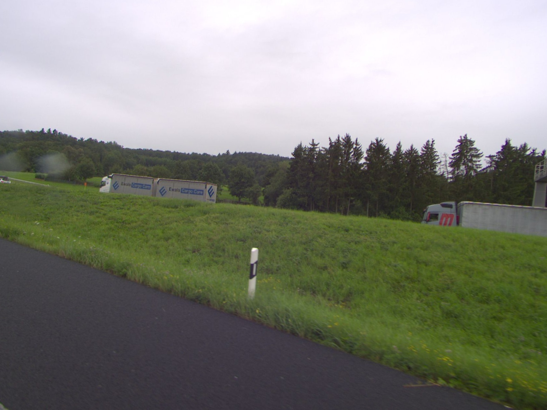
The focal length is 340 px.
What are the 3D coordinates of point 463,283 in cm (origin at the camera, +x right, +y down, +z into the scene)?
(432, 174, 789)

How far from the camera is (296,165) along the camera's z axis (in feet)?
242

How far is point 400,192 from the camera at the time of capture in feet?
207

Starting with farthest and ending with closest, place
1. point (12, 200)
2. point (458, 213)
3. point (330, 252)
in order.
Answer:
point (458, 213) > point (12, 200) > point (330, 252)

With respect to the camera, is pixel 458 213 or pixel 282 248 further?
pixel 458 213

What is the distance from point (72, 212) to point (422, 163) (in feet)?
211

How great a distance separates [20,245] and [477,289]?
1080 centimetres

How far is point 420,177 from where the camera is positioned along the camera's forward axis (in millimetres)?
67879

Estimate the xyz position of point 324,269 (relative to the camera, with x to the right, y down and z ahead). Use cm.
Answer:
(137, 169, 917)

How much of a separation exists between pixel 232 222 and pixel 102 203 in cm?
836

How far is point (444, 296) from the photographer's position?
7602 mm

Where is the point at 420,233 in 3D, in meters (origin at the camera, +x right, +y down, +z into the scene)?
(4.99, 0.94, 11.71)

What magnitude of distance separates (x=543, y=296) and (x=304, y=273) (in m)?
5.09

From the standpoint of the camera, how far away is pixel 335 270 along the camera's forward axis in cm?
896

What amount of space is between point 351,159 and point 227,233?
56012mm

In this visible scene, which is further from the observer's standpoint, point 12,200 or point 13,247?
point 12,200

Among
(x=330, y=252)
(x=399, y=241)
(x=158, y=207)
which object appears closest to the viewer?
(x=330, y=252)

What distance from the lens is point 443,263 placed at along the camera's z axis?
29.8 feet

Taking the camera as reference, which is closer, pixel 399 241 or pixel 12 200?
pixel 399 241

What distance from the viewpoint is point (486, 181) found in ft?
232

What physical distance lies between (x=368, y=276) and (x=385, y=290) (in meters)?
1.01

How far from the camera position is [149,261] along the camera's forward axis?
805cm

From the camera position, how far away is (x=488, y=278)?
815 cm
